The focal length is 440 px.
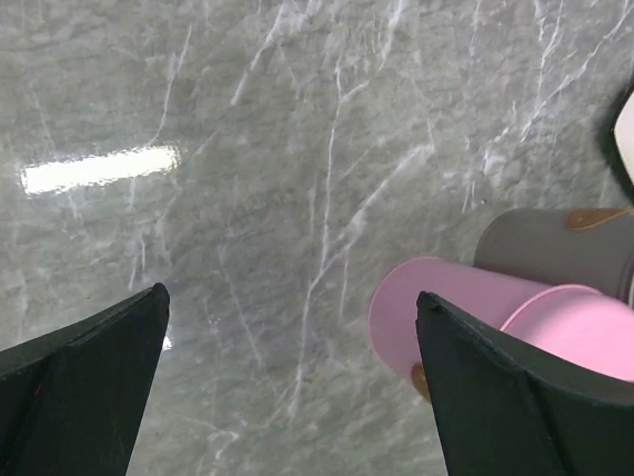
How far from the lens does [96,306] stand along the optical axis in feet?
0.965

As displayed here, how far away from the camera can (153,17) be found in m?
0.291

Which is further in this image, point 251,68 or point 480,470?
point 251,68

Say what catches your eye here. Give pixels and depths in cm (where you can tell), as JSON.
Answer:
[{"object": "pink tub", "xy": [477, 313]}, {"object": "grey tub", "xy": [576, 246], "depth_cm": 30.0}]

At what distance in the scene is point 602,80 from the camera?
0.420m

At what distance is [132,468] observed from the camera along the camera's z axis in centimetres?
31.0

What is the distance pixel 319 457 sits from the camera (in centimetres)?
35.8

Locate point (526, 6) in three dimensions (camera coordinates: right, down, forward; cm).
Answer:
(18.4, -20.3, 38.5)

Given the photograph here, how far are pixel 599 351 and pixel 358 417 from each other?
0.671ft

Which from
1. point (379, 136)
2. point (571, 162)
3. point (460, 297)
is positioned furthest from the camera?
point (571, 162)

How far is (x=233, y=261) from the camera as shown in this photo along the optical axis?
322 millimetres

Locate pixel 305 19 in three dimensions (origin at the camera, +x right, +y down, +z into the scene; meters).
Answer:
(-0.008, -0.162, 0.324)

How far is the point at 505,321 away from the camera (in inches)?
8.98

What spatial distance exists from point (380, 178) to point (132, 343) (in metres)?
0.267

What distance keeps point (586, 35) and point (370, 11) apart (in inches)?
8.71

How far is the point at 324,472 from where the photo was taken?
1.184ft

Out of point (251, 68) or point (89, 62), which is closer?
point (89, 62)

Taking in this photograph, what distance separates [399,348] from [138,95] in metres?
0.253
